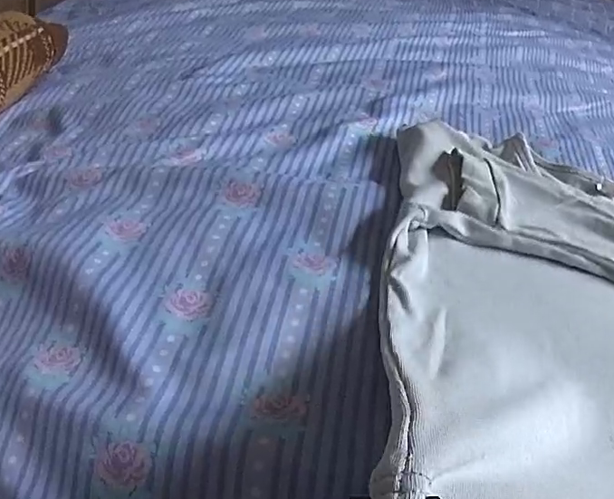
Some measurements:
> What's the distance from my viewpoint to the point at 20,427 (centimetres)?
Roughly 20.0 cm.
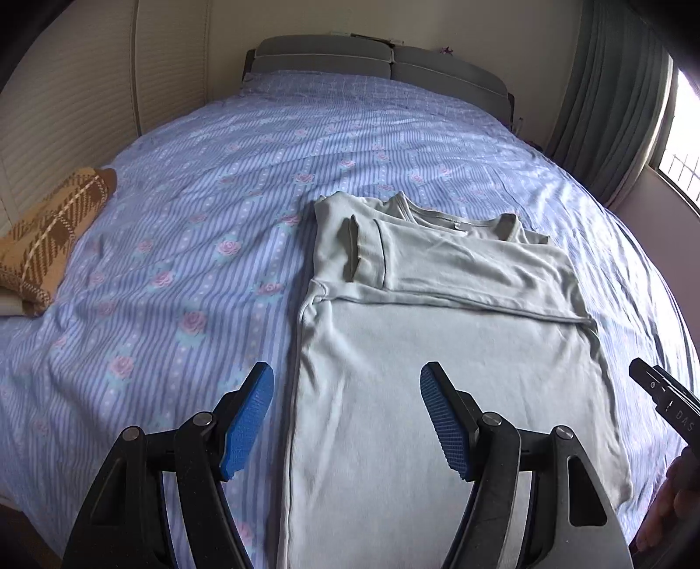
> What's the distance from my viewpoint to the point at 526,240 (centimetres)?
Roughly 28.7 cm.
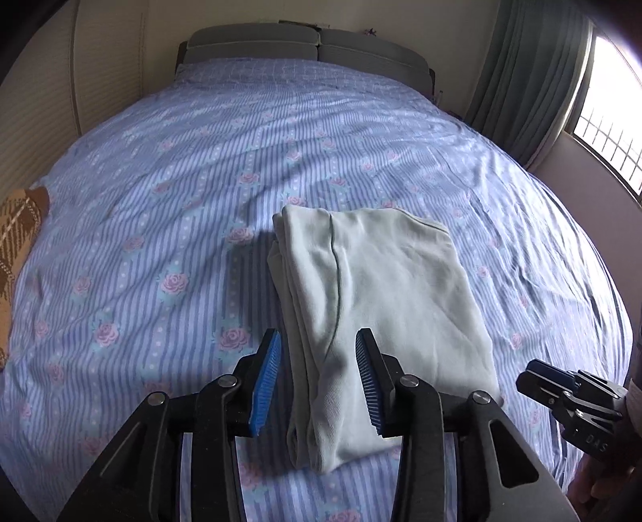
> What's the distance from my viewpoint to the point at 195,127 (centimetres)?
Roughly 34.0 cm.
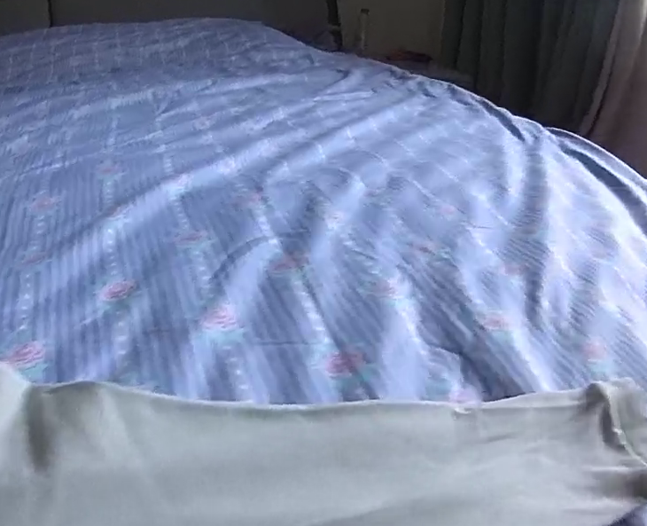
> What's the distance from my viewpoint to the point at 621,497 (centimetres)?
Roughly 20.3 cm.
